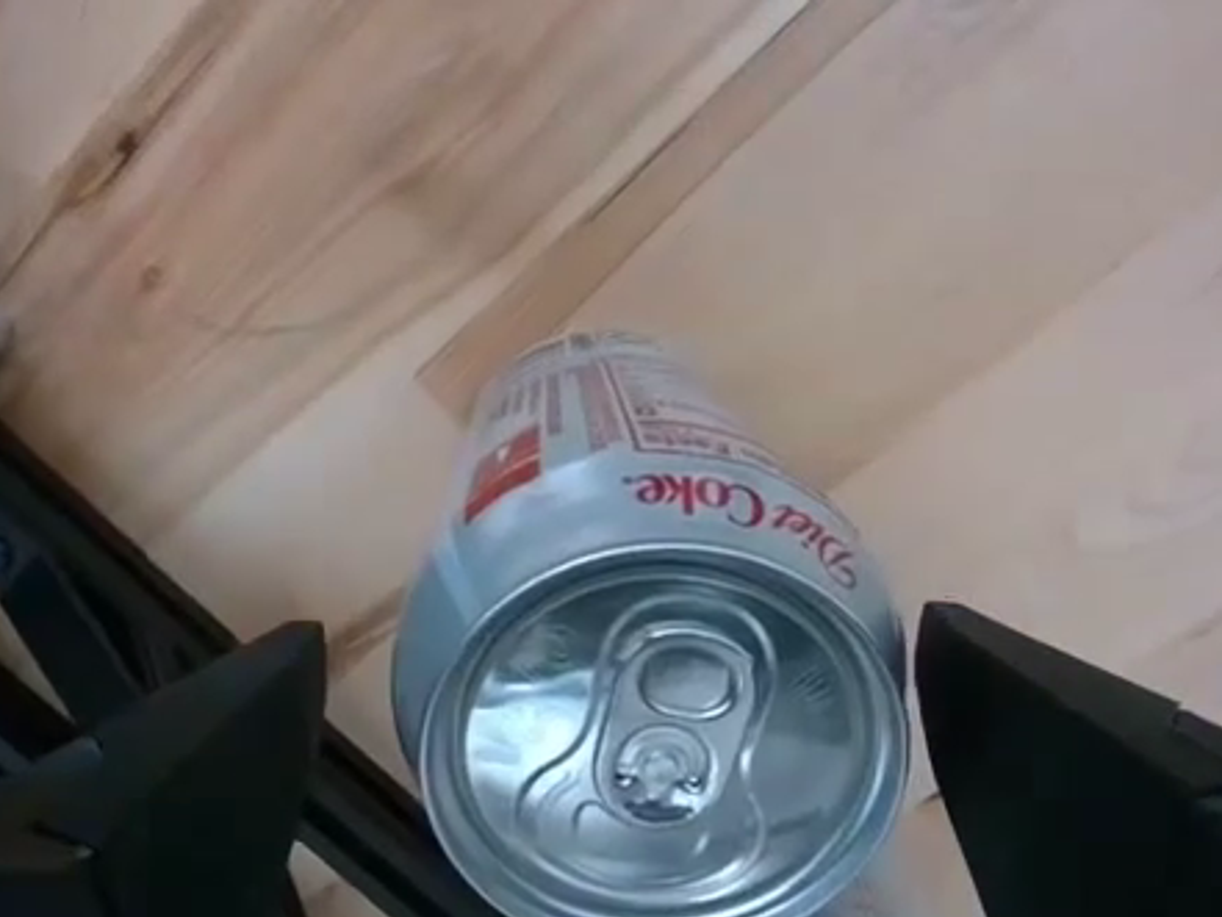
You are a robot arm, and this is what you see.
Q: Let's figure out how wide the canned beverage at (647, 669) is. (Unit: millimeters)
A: 65 mm
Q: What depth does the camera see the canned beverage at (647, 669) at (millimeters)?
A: 100 mm
